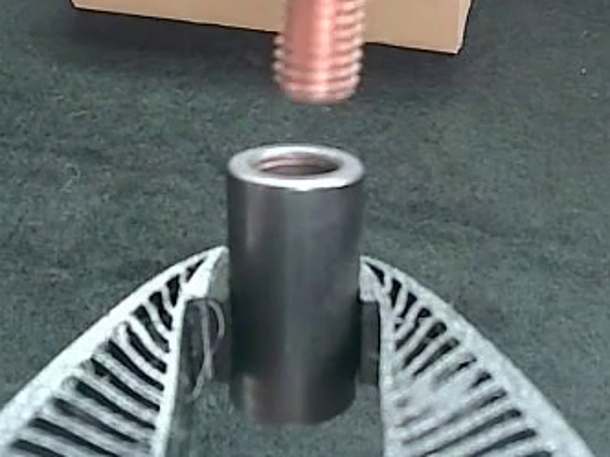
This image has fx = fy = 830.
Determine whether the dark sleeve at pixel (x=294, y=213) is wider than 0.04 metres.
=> No
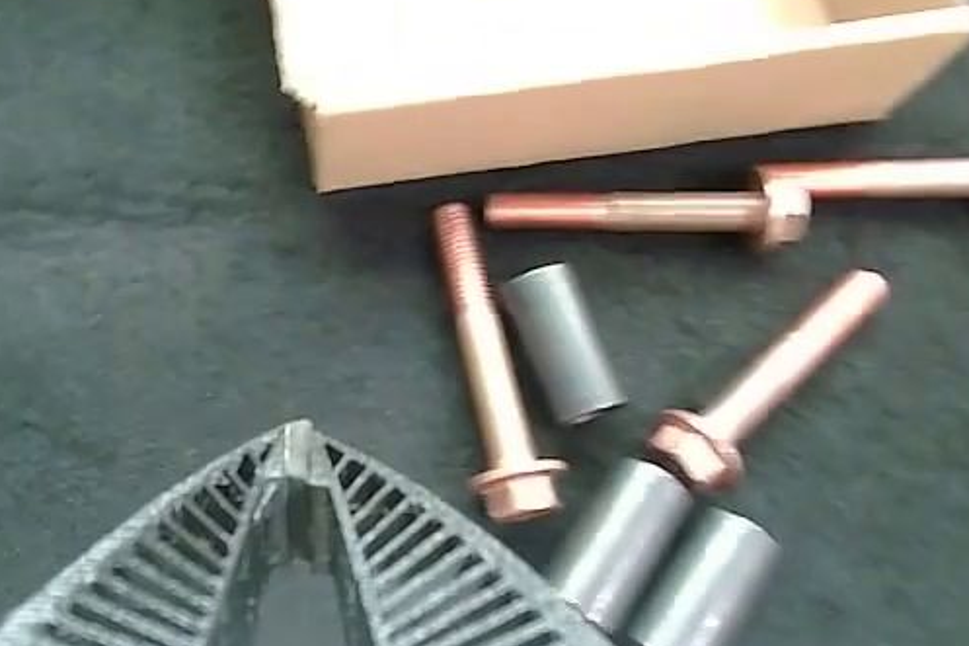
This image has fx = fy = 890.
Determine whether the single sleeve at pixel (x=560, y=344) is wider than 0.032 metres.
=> No
